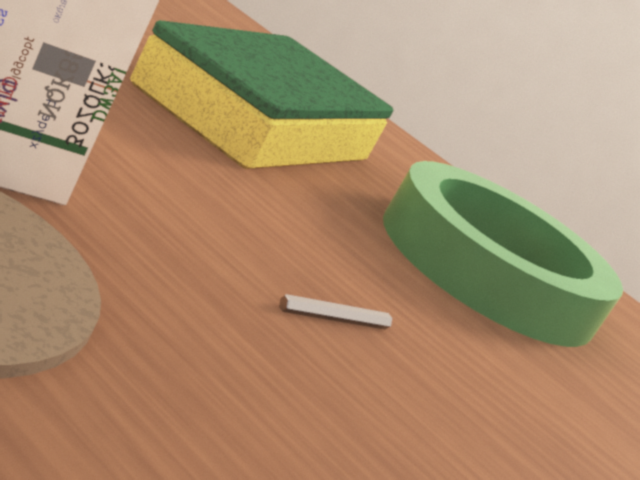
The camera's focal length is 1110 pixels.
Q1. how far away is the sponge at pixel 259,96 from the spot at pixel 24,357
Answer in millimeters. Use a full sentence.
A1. Going straight from the spot at pixel 24,357 to the sponge at pixel 259,96 covers 207 millimetres.

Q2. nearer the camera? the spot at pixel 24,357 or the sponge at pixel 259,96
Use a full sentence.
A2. Of the spot at pixel 24,357 and the sponge at pixel 259,96, the one in front from the camera's view is the spot at pixel 24,357.

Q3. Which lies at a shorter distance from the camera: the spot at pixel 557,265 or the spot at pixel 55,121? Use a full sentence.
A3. Between the spot at pixel 557,265 and the spot at pixel 55,121, the one closer to the camera is the spot at pixel 55,121.

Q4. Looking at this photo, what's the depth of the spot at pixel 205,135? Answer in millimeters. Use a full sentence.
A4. The scene depth at the spot at pixel 205,135 is 456 millimetres.

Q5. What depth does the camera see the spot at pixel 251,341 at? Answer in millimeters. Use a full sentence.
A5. As far as I can tell, the spot at pixel 251,341 is 327 millimetres from the camera.

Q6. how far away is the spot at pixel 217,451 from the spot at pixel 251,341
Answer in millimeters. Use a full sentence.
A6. Between the spot at pixel 251,341 and the spot at pixel 217,451, the distance is 61 millimetres.

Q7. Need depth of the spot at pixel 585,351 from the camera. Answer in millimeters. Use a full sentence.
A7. Relative to the camera, the spot at pixel 585,351 sits at a depth of 459 millimetres.

